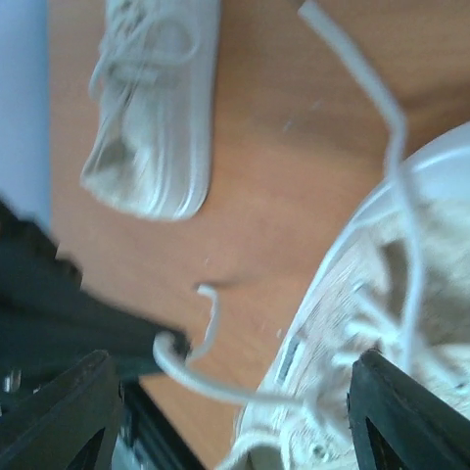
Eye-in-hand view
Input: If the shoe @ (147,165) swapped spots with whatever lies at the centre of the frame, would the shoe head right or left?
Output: right
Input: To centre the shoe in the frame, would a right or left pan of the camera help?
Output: left
